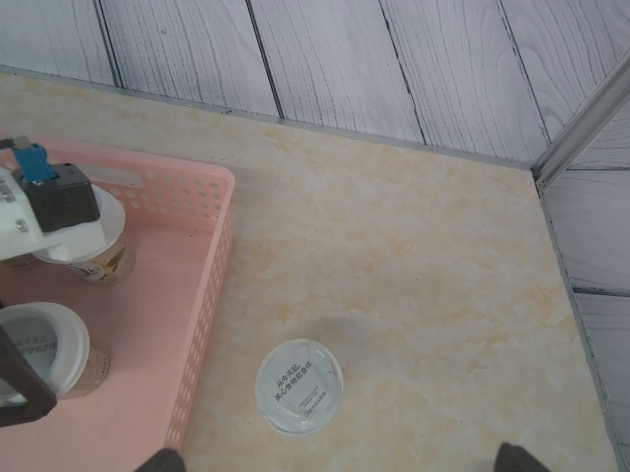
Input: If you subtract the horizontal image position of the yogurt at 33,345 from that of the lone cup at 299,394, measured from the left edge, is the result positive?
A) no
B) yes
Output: B) yes
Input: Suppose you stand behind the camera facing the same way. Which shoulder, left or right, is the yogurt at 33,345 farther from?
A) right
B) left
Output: A) right
